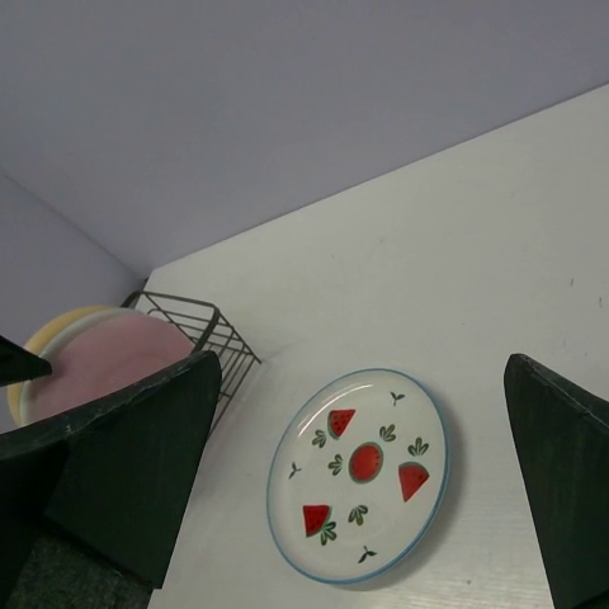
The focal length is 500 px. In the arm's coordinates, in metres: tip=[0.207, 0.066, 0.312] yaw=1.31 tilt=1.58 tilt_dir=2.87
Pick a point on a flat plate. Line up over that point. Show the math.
Flat plate: at (362, 476)
Spot straight below the gripper: (602, 568)
Error right in the picture ≈ -0.195 m
Error up in the picture ≈ 0.102 m
Picture right, in the arm's axes = (cos(yaw), sin(yaw)) = (cos(1.31), sin(1.31)) = (0.258, 0.966)
Picture up, in the arm's axes = (-sin(yaw), cos(yaw)) = (-0.966, 0.258)
Move = error right × picture right + error up × picture up = -0.195 × (0.258, 0.966) + 0.102 × (-0.966, 0.258) = (-0.149, -0.162) m
New position = tip + move = (0.207, 0.066) + (-0.149, -0.162) = (0.058, -0.096) m
Distance to move = √((-0.149)² + (-0.162)²) = 0.220 m
Already lined up (within 0.02 m)? 0.220 ≥ 0.02, so no
